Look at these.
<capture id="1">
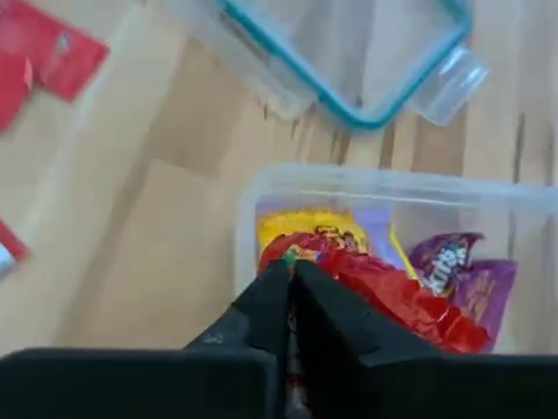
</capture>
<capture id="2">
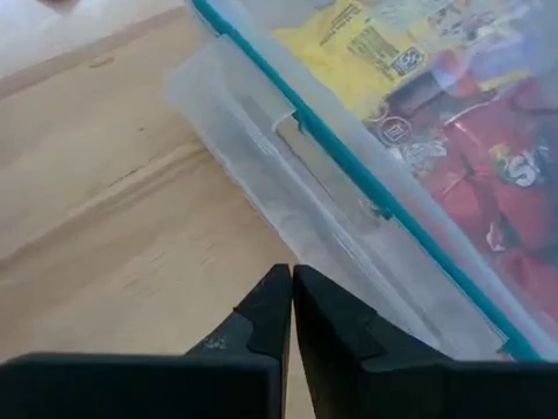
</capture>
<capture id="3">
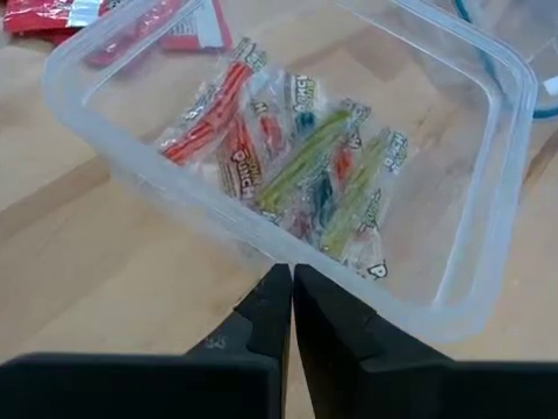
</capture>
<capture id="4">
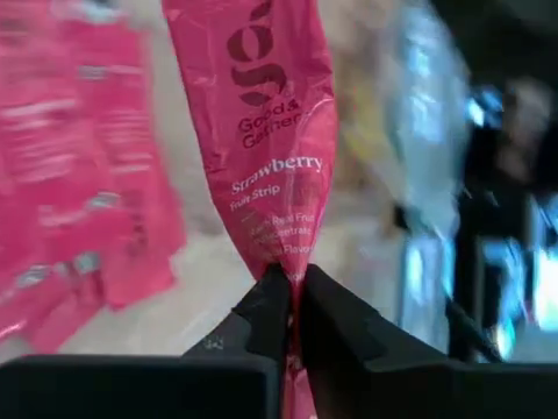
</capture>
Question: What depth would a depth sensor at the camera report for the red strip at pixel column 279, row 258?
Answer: 98 mm

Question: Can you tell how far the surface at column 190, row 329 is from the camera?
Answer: 280 mm

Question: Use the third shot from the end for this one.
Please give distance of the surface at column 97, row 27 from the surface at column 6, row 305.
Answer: 184 mm

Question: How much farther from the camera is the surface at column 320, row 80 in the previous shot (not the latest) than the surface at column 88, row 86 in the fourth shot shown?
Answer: 85 mm

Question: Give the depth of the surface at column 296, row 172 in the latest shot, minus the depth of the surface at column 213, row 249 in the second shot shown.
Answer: -92 mm

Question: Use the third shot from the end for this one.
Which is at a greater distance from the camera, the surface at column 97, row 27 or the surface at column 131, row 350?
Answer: The surface at column 97, row 27

